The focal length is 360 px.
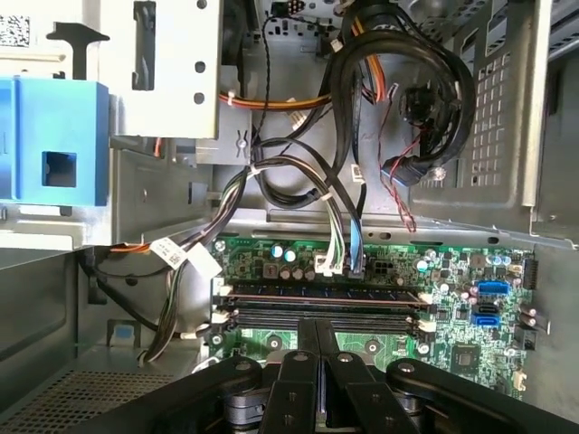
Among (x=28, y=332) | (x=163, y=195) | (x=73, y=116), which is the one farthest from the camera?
(x=28, y=332)

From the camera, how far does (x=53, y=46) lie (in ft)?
0.379

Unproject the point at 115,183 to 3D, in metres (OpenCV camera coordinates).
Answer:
(-0.059, -0.013, 0.121)

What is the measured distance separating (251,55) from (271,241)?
143mm

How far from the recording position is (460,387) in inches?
3.76

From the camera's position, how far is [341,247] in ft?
0.726

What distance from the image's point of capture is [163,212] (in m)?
0.166

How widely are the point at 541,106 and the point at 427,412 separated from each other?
115 mm

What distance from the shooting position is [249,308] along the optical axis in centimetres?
26.8

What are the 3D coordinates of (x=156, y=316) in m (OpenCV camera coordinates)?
(-0.106, 0.075, 0.282)

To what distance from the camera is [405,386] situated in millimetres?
103

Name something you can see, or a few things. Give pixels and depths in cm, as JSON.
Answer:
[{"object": "ram", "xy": [321, 293], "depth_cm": 25.4}]

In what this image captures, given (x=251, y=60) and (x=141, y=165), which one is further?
(x=251, y=60)

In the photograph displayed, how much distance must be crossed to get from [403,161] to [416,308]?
0.354 ft

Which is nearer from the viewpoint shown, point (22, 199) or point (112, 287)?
point (22, 199)

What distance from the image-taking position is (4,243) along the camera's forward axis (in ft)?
0.383

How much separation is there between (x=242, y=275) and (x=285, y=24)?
0.595ft

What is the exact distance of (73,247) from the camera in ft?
0.383
